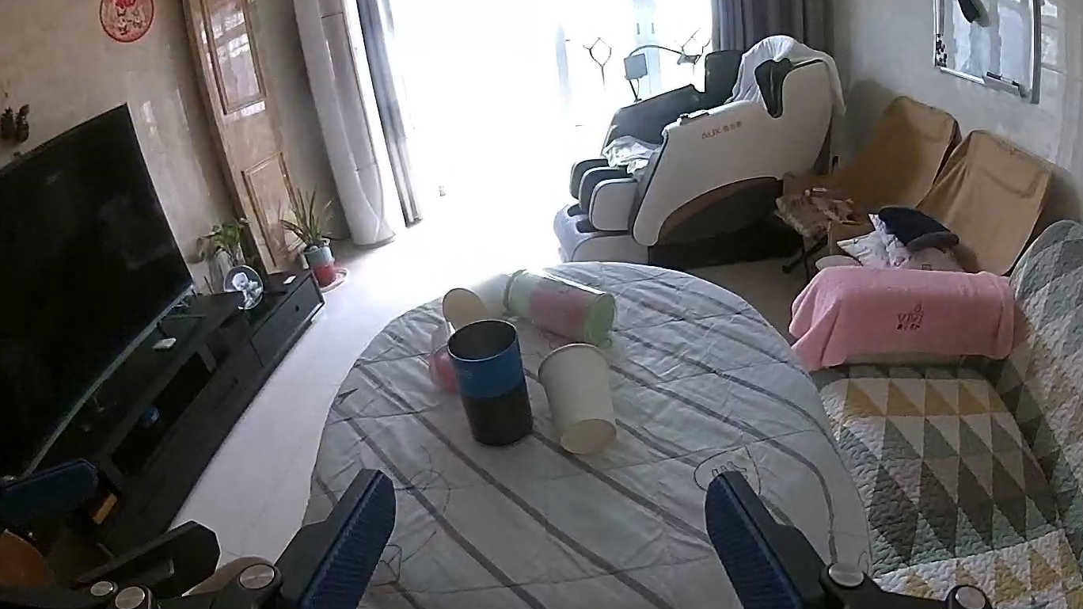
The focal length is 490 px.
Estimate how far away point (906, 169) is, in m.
1.465
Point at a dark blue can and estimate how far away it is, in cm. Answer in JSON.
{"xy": [479, 368], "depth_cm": 41.9}
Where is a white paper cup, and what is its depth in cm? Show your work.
Position in the image: (576, 371)
Edge pixels: (564, 346), (598, 449)
Apparent size = √((598 - 564)² + (449 - 346)²) = 108 px
Real size ≈ 10.4 cm
Distance from the camera = focal length × real size / apparent size = 490 × 10.4 / 108 = 47.2 cm
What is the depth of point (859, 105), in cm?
196.8
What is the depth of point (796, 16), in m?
1.978
